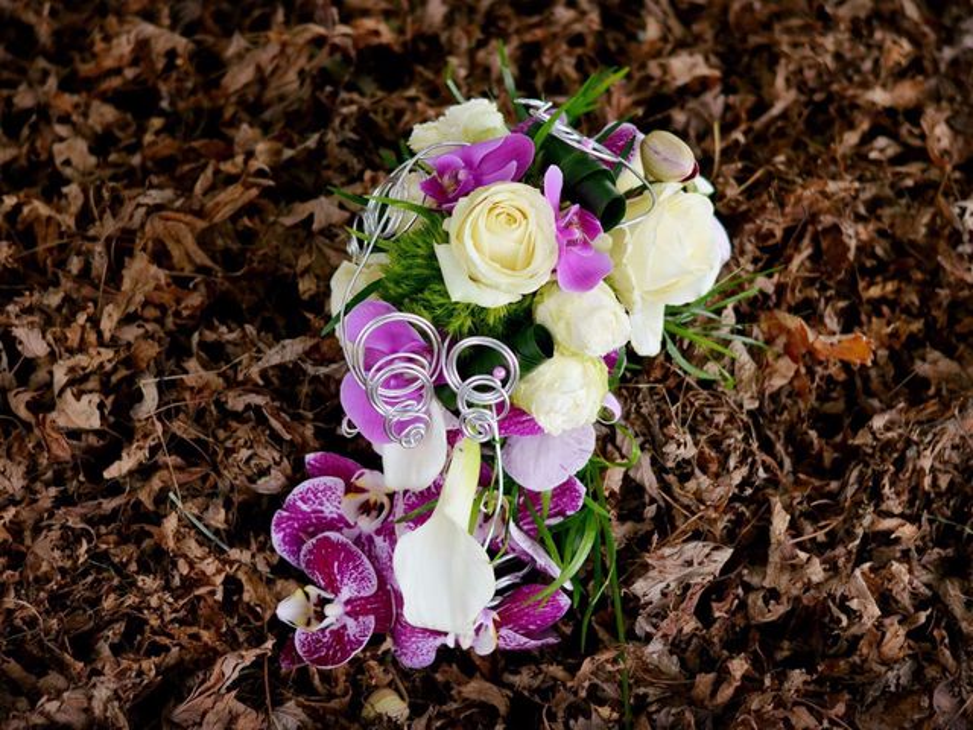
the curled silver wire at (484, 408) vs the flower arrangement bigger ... The flower arrangement.
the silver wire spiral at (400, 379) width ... 0.04 metres.
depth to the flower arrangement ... 0.77 metres.
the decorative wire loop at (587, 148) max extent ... 0.10 metres.
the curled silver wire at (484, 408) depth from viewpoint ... 0.78 metres.
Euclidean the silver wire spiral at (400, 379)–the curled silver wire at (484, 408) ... 0.05 metres.
